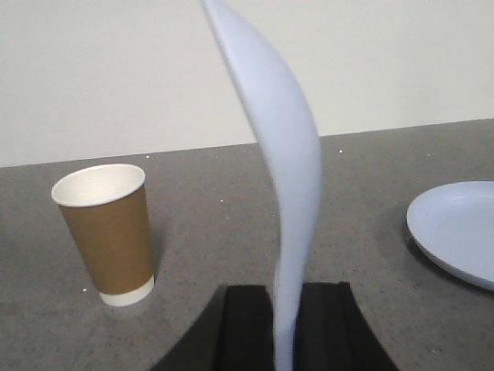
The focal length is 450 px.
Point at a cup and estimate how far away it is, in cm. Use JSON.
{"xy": [115, 238], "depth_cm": 43.1}
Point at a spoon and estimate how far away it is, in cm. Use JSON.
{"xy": [273, 101], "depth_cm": 9.4}
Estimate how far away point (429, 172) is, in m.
0.728
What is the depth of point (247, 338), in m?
0.096
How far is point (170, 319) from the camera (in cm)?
45.6
